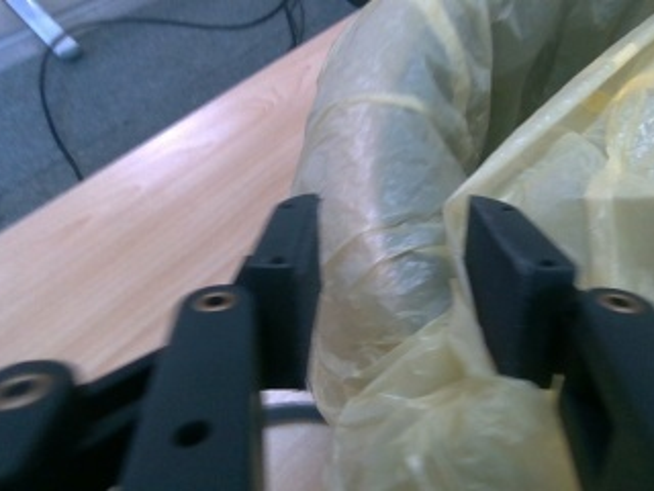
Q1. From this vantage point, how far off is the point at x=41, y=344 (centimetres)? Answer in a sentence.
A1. In this image, the depth of the point at x=41, y=344 is roughly 37.9 cm.

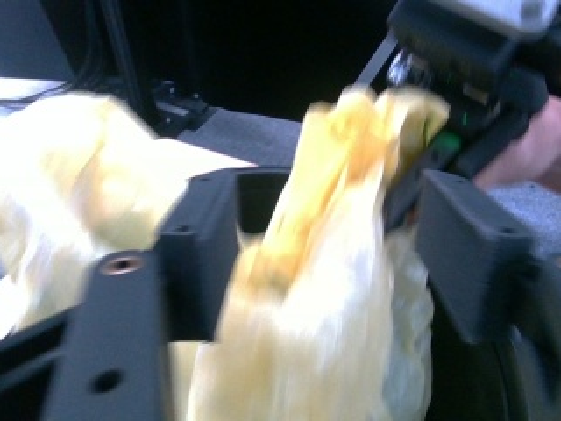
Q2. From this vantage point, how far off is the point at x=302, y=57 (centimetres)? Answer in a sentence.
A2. In this image, the depth of the point at x=302, y=57 is roughly 143.1 cm.

